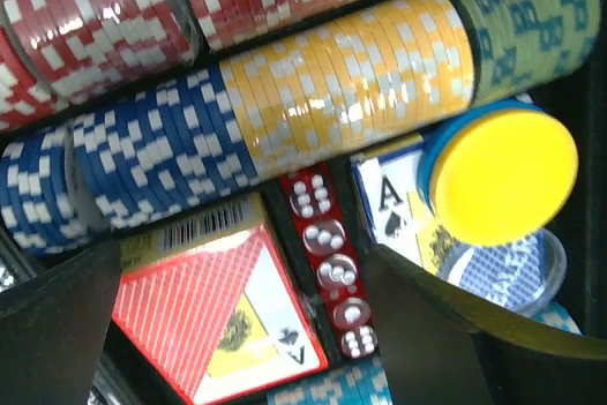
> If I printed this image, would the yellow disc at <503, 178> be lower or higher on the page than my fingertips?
higher
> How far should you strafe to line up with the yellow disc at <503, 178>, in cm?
8.8 to the right
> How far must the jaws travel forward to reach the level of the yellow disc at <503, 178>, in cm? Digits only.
2.1
